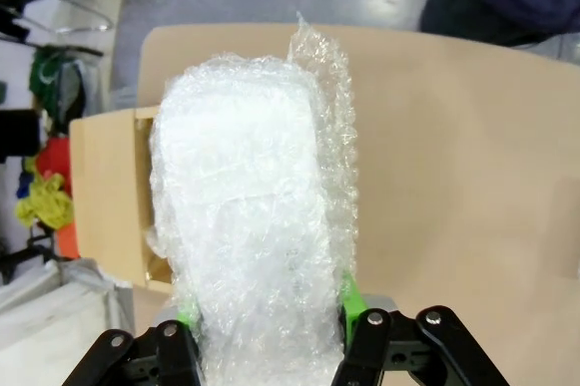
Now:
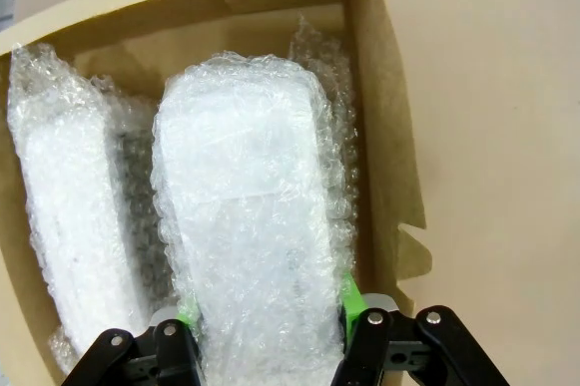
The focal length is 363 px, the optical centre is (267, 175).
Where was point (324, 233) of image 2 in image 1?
moved
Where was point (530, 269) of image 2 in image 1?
[377, 243]
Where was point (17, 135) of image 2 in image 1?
[153, 147]
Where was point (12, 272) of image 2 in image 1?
[137, 199]
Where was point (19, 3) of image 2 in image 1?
[142, 76]
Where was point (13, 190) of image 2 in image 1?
[144, 167]
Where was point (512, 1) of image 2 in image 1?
[374, 105]
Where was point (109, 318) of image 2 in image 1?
hidden
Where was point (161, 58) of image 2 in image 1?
hidden
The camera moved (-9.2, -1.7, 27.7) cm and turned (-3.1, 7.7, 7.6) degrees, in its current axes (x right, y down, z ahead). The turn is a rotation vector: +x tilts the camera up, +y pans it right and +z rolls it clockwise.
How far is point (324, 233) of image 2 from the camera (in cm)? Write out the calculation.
Same point in image 1: it moved, so can't triangulate
Depth ~ 10.7 cm
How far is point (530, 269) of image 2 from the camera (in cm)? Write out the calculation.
Same point in image 1: (377, 243)
Lens distortion: too large to triangulate
Depth ~ 20.0 cm
